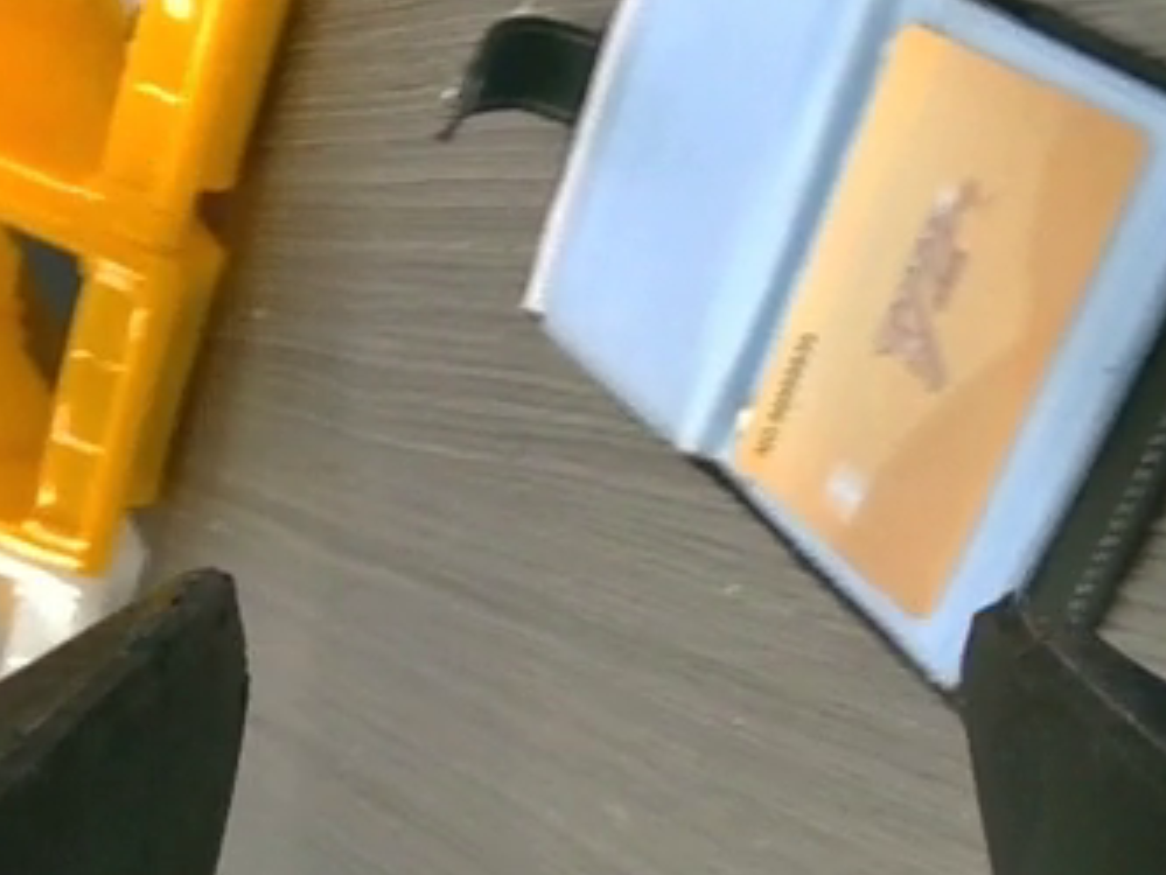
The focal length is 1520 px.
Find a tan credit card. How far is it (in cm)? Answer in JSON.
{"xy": [989, 173], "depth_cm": 23.5}
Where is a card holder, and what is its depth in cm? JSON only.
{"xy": [926, 236], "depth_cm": 24.6}
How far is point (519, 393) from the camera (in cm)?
35.2
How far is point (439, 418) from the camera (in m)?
0.379
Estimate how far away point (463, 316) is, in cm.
37.1
